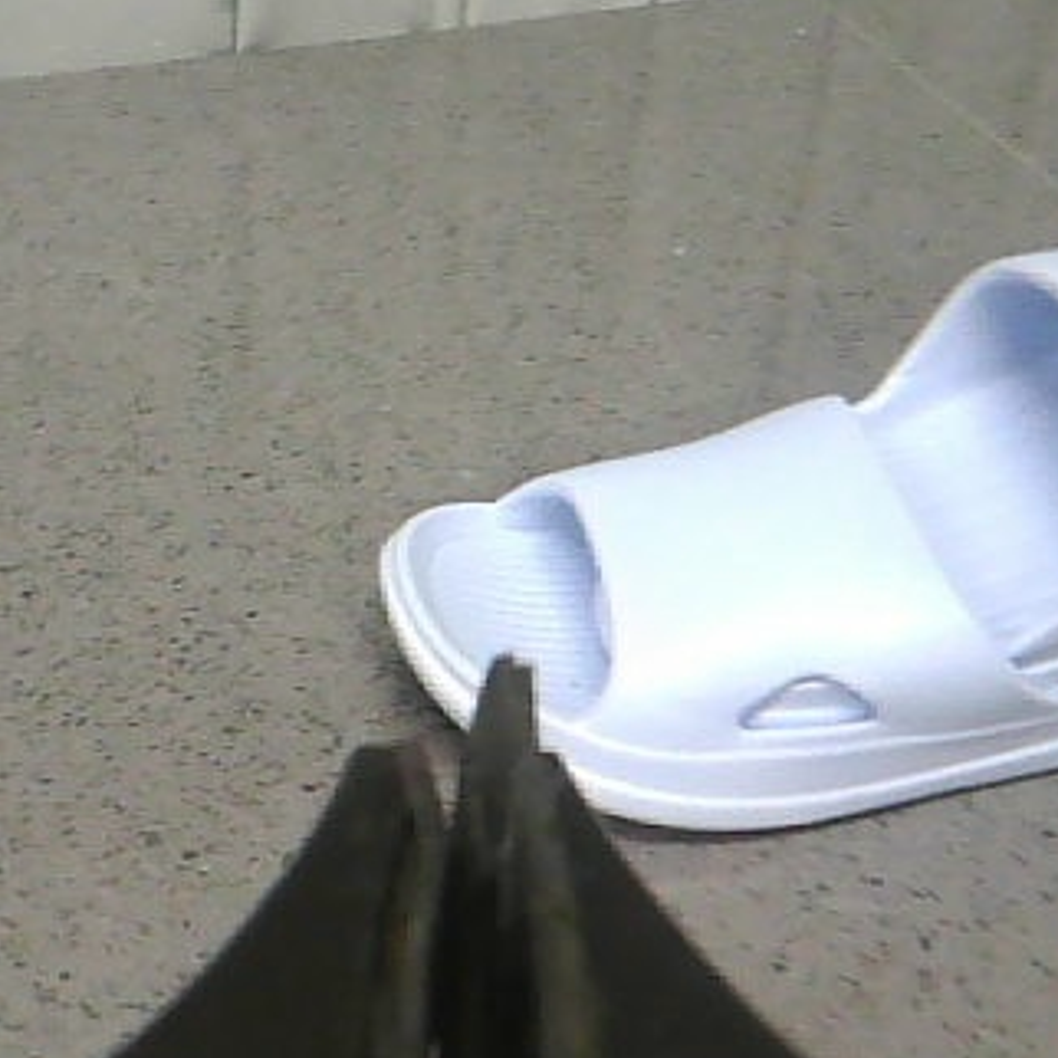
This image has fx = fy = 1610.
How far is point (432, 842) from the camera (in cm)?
11.3
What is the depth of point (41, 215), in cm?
56.8
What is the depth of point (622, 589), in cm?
36.2
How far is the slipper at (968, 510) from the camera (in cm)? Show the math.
Real size ≈ 11.1 cm
Endpoints: (927, 329), (1028, 771)
Size in the image = √((1028 − 927)² + (771 − 329)²) = 453 px
Distance from the camera = focal length × real size ÷ size in the image = 1610 × 11.1 ÷ 453 = 39.5 cm
